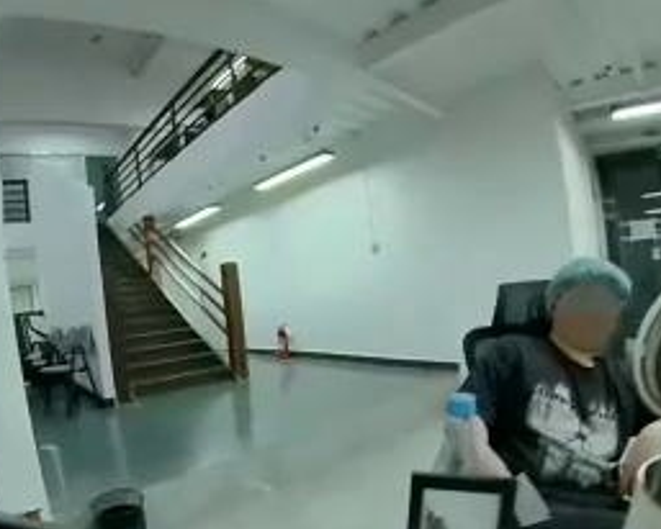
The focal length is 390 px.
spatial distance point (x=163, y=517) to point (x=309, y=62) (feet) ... 9.3
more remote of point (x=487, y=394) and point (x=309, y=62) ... point (x=309, y=62)
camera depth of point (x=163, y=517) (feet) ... 4.8
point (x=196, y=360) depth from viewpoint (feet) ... 13.0
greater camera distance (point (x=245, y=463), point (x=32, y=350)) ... point (x=32, y=350)
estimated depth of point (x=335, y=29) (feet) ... 8.7
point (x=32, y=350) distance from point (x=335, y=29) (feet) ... 16.3
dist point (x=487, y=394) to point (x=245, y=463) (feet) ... 4.7
